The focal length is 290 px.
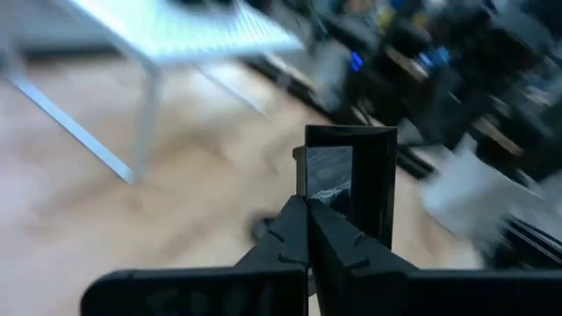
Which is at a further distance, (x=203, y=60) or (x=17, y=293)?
(x=203, y=60)

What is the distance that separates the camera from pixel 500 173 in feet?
1.47

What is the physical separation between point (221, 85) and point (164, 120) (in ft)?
0.62

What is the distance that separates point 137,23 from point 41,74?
0.23 m

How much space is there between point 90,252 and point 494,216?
0.59m

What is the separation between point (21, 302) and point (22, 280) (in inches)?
0.68

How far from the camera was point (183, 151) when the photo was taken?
39.4 cm

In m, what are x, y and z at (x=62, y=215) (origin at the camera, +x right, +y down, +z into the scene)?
(-0.206, 0.051, 0.262)

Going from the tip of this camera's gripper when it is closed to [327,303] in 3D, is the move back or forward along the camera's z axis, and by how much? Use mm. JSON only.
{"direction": "back", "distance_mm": 33}

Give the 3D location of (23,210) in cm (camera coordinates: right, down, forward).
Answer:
(-23.2, 4.4, 25.1)

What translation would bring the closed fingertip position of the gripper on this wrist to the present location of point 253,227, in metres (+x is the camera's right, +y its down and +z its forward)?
(-0.046, 0.060, 0.227)

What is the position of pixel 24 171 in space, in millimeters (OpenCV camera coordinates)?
(-257, 11, 279)

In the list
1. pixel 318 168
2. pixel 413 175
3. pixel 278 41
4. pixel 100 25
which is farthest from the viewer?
pixel 413 175

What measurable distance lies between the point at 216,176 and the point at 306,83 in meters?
0.46

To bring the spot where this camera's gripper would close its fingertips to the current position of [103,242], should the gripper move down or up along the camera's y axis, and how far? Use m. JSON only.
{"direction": "down", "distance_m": 0.056}

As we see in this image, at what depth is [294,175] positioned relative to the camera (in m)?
0.45

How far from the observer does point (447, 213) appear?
518 millimetres

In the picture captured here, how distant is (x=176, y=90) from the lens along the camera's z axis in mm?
500

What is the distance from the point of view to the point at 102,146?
1.121ft

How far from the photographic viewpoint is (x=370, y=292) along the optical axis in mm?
50

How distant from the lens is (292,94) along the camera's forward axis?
2.285 feet

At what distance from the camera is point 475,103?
276mm

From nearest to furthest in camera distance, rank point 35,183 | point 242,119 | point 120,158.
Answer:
point 35,183, point 120,158, point 242,119

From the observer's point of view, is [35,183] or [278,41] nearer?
[35,183]

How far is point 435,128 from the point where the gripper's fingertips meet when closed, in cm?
22.6

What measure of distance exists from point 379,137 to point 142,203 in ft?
0.89

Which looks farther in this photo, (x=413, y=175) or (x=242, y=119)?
(x=413, y=175)
